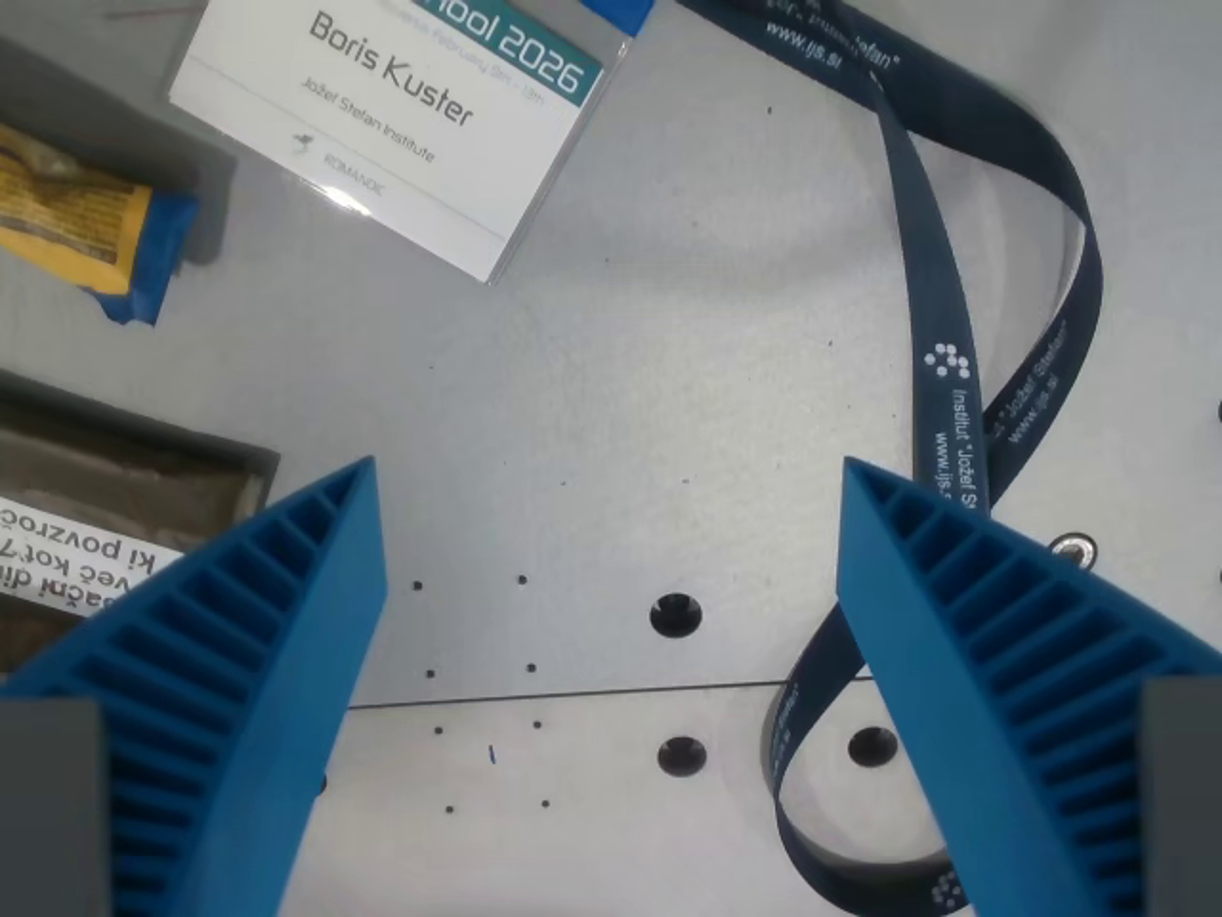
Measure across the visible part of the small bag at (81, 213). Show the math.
Physical span ≈ 3.1 cm
Edges: (57, 274), (99, 171)
Span in the image = √((99 − 57)² + (274 − 171)²) = 111 px
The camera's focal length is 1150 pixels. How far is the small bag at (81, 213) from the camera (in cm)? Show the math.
Distance = focal length × physical span ÷ span in the image = 1150 × 3.1 ÷ 111 = 32.1 cm
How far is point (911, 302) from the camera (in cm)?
35.2
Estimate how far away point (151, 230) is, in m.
0.319
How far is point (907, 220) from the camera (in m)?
0.338
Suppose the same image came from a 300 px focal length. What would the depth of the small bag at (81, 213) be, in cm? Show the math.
Distance = focal length × physical span ÷ span in the image = 300 × 3.1 ÷ 111 = 8.4 cm
